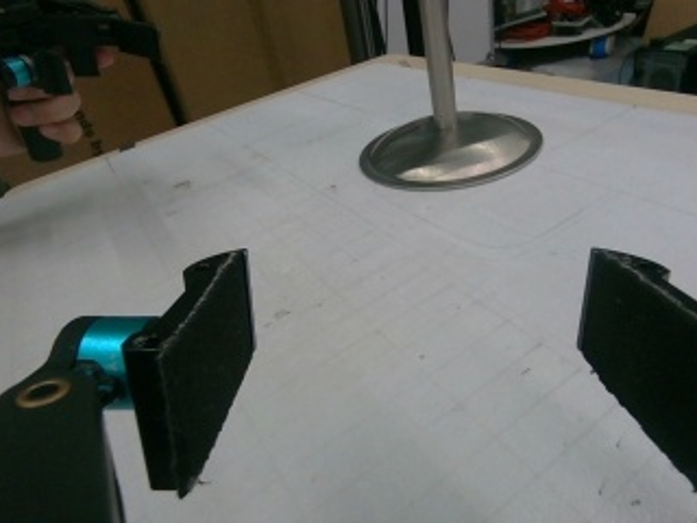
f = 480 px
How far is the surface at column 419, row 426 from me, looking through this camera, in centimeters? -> 18 cm from the camera.
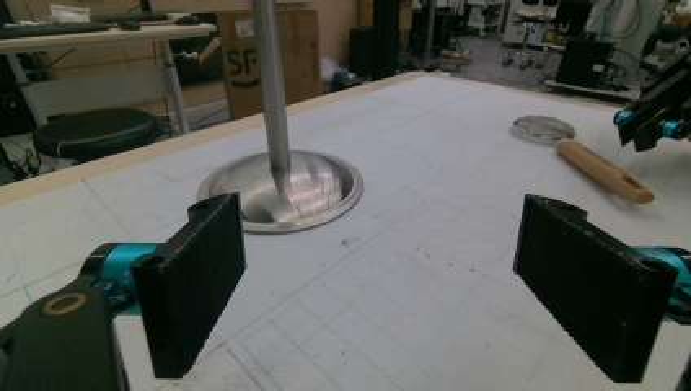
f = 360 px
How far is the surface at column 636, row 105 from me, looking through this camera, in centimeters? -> 35 cm from the camera.
